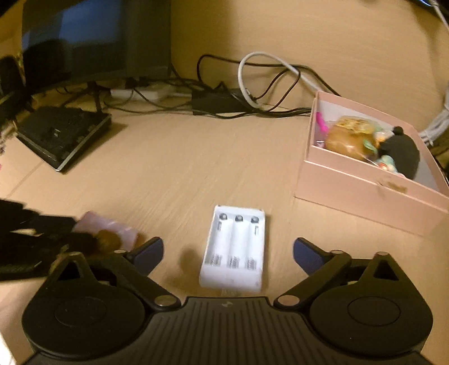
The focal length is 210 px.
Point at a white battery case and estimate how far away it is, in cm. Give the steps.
Position in the image: (234, 247)
Edges: (206, 245), (264, 251)
Apparent size = sqrt((264 - 206)**2 + (251 - 245)**2) = 58 px
Real size ~ 4.8 cm
Distance from the camera = focal length * real size / apparent size = 210 * 4.8 / 58 = 17.4 cm
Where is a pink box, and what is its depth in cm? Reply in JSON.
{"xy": [365, 191], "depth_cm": 18.3}
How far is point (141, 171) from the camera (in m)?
0.260
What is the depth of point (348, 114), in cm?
29.2
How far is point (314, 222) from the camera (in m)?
0.205
